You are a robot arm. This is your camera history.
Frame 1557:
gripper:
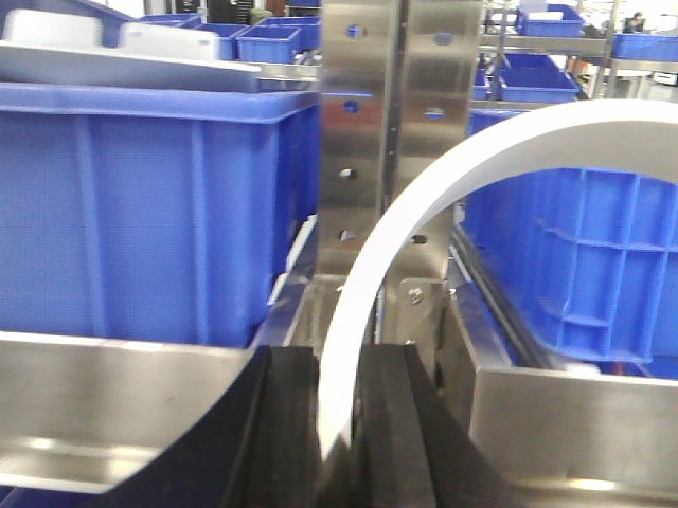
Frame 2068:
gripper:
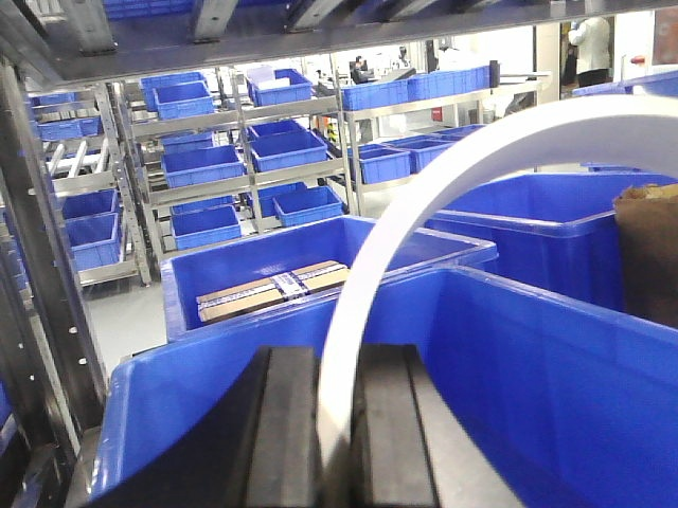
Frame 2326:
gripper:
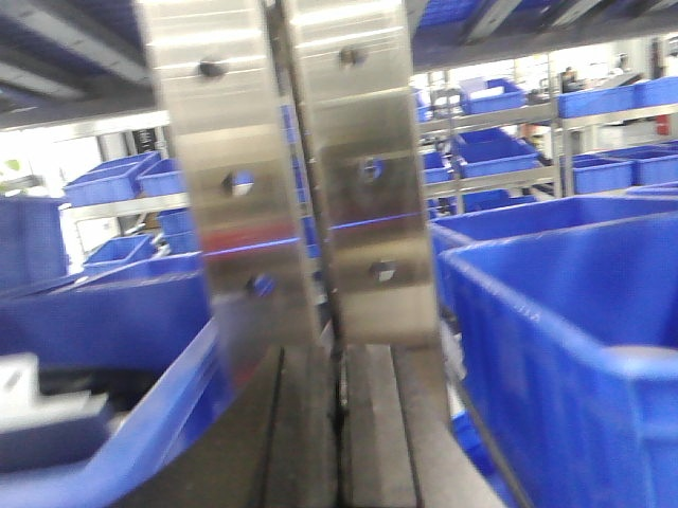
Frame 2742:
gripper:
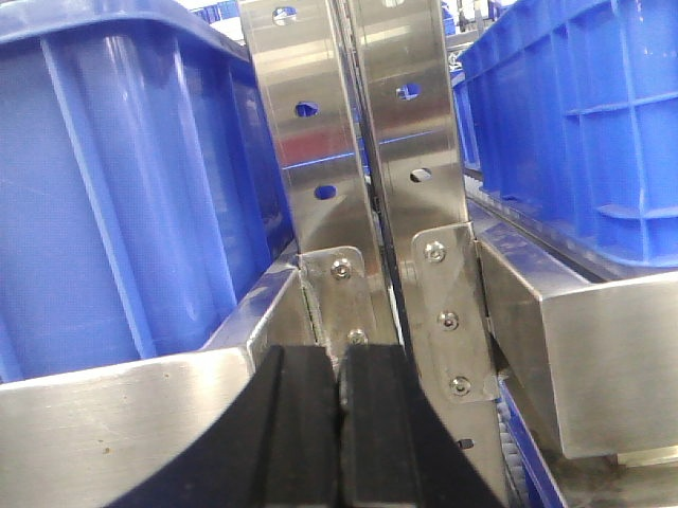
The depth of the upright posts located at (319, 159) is 30.9 cm.
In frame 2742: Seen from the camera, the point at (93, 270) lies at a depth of 24.0 cm.
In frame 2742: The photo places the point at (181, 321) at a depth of 24.8 cm.
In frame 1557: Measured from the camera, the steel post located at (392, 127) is 36.9 cm away.
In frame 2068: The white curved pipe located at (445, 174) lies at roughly 11.7 cm from the camera.
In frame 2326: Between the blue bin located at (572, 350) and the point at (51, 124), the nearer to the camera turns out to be the blue bin located at (572, 350).
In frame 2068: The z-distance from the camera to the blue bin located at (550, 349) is 42.3 cm.
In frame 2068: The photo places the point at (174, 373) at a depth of 47.2 cm.
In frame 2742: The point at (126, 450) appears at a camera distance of 21.8 cm.
